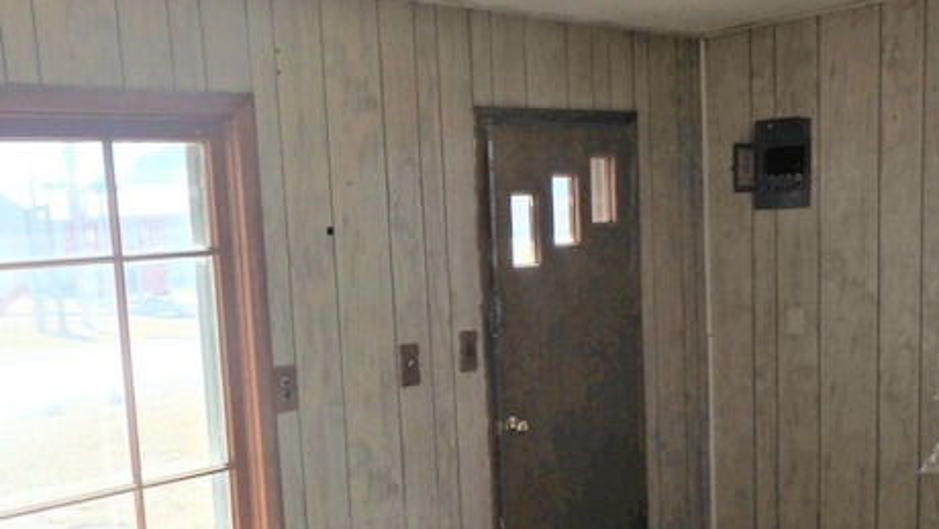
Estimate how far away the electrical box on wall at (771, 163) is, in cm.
398.2
